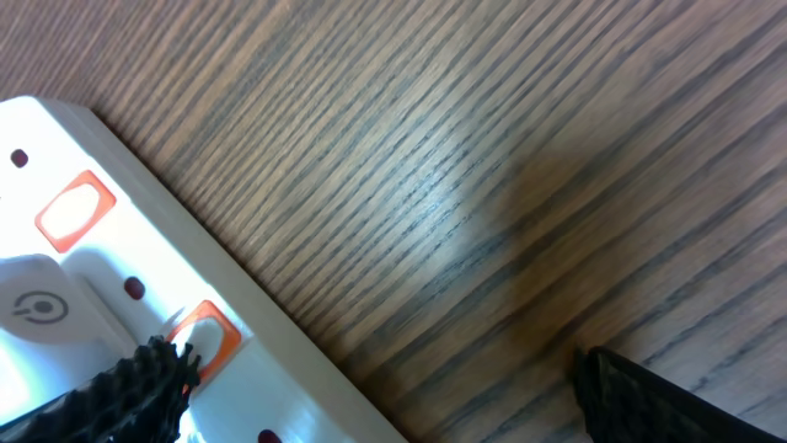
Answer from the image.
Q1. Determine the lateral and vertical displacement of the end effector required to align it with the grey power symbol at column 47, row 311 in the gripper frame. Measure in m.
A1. Left 0.075 m and up 0.017 m.

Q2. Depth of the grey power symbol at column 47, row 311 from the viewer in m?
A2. 0.087 m.

